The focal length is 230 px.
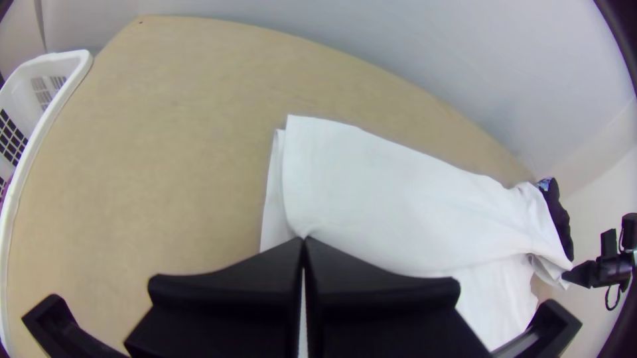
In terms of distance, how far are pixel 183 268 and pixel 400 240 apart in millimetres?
196

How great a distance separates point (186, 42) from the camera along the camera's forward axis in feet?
0.780

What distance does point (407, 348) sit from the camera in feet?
0.110

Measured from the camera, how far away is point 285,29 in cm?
31.2

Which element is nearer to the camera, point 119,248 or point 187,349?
point 187,349

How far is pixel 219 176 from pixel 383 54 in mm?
347

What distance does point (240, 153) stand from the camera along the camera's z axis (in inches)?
7.77

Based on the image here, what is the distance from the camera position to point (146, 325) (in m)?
0.035

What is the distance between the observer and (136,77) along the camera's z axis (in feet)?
0.638

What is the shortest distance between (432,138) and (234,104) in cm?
28.0

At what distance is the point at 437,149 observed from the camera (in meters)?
0.296

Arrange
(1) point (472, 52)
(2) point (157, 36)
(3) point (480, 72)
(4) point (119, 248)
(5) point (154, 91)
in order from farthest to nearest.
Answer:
(3) point (480, 72), (1) point (472, 52), (2) point (157, 36), (5) point (154, 91), (4) point (119, 248)

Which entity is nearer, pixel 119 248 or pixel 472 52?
pixel 119 248

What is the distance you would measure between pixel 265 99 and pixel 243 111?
29mm

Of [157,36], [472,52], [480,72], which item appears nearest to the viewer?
[157,36]

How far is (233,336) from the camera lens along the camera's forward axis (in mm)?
38

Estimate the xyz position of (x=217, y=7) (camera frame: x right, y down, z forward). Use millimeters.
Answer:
(-135, -280, 265)

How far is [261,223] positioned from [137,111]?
172mm

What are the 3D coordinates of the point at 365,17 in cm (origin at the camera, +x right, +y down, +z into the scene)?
(10.1, -26.3, 28.3)

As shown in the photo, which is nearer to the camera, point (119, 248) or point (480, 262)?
point (119, 248)

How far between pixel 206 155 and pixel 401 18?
1.164ft

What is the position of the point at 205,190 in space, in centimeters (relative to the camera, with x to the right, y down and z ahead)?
(-7.9, 0.6, 17.4)

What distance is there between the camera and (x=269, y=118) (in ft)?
0.730
